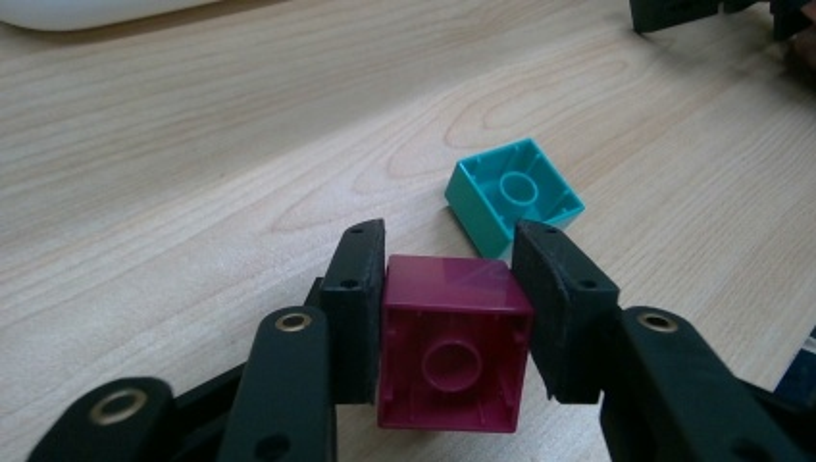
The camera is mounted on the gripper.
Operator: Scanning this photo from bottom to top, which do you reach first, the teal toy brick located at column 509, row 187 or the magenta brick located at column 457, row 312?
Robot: The magenta brick.
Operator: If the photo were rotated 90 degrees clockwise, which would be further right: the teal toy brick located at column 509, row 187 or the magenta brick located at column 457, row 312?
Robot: The teal toy brick.
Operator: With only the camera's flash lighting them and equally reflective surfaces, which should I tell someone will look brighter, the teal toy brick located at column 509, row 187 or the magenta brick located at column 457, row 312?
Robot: The magenta brick.
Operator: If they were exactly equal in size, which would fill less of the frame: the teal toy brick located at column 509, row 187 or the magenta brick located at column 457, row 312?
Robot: The teal toy brick.
